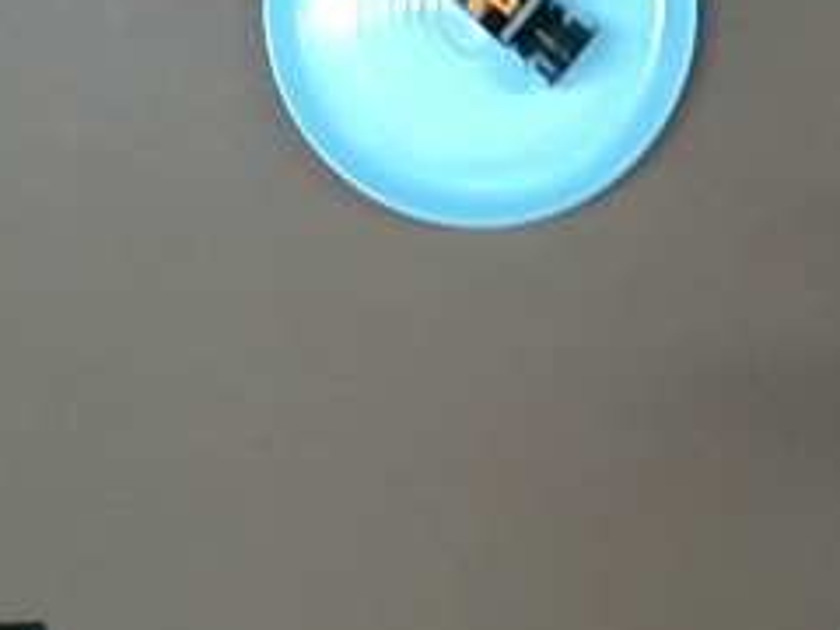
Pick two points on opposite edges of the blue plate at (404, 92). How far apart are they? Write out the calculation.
Physical size: about 18.5 cm
Edges: (264, 7), (694, 7)
Size in pixels = 694 - 264 = 430 px
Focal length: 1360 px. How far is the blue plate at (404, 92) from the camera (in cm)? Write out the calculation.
Distance from the camera = focal length * physical size / size in pixels = 1360 * 18.5 / 430 = 58.5 cm
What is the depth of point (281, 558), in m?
0.624
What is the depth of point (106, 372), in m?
0.619
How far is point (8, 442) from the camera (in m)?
0.624
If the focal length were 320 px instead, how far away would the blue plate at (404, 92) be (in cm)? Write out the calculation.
Distance from the camera = focal length * physical size / size in pixels = 320 * 18.5 / 430 = 13.8 cm
